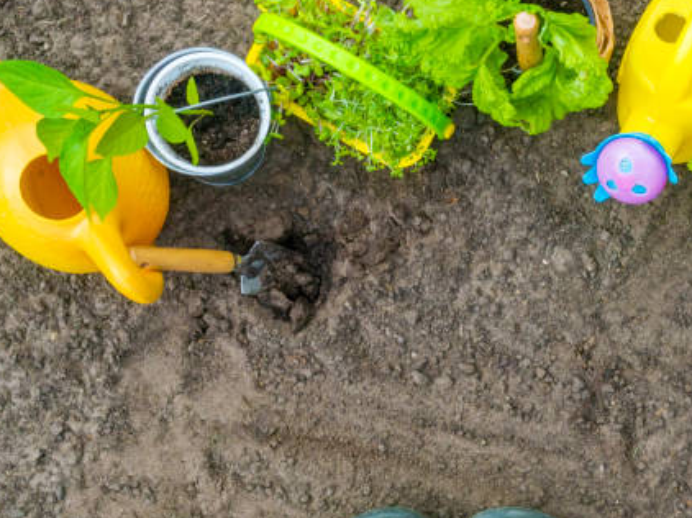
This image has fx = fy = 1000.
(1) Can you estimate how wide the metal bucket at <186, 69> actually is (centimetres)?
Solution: roughly 10.6 centimetres
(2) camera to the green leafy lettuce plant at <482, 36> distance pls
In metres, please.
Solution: Approximately 0.724 metres.
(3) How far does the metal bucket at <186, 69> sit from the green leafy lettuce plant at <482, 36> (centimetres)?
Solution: Around 27.0 centimetres.
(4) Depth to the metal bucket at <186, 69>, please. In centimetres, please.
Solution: Looks like 83.1 centimetres.
